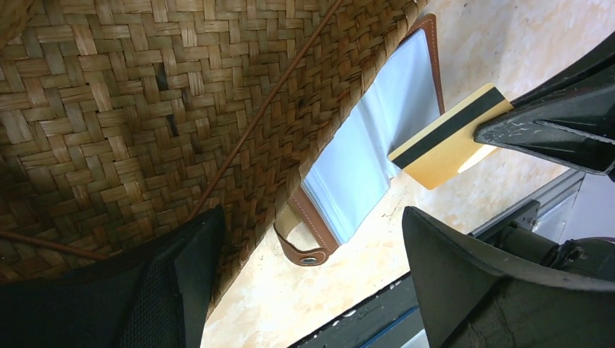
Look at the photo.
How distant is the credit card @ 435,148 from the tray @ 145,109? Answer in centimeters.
The credit card @ 435,148 lies at a distance from the tray @ 145,109 of about 18.9 centimeters.
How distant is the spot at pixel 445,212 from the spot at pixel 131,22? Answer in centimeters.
The spot at pixel 445,212 lies at a distance from the spot at pixel 131,22 of about 33.0 centimeters.
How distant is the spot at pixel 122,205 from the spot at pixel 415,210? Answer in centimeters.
The spot at pixel 122,205 lies at a distance from the spot at pixel 415,210 of about 13.9 centimeters.
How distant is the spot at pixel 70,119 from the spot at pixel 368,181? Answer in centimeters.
The spot at pixel 70,119 lies at a distance from the spot at pixel 368,181 of about 17.4 centimeters.
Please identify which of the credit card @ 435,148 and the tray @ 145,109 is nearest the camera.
Looking at the credit card @ 435,148 and the tray @ 145,109, what sits nearer the lens is the tray.
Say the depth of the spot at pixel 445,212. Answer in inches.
Relative to the camera, the spot at pixel 445,212 sits at a depth of 13.7 inches.
